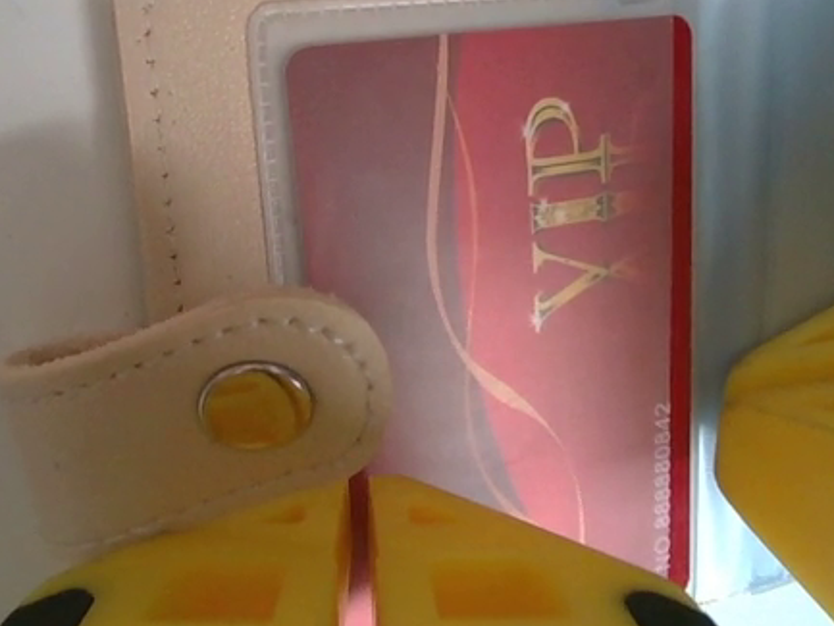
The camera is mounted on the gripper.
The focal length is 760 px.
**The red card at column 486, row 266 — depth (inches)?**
3.7 inches

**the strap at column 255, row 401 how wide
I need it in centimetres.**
2.1 centimetres

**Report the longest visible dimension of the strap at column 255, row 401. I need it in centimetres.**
3.9 centimetres

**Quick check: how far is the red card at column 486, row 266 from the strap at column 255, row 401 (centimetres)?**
3.4 centimetres

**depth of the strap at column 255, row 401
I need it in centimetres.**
7.9 centimetres

